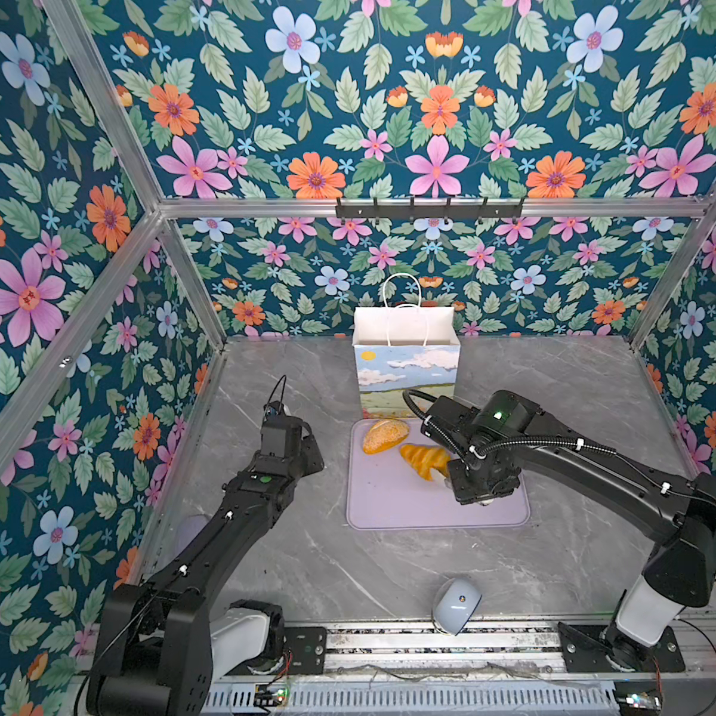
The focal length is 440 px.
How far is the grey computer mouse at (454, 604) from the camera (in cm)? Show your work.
True size ≈ 8.6 cm
Edge pixels: (440, 627), (468, 581)
Size in pixels = √((468 − 440)² + (627 − 581)²) = 54 px
Distance = focal length × true size / size in pixels = 440 × 8.6 / 54 = 70.1 cm
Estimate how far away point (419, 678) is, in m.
0.731
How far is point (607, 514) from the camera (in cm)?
91.5
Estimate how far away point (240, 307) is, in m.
1.196
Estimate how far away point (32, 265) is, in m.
0.667
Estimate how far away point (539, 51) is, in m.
0.737
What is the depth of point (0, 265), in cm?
61.5
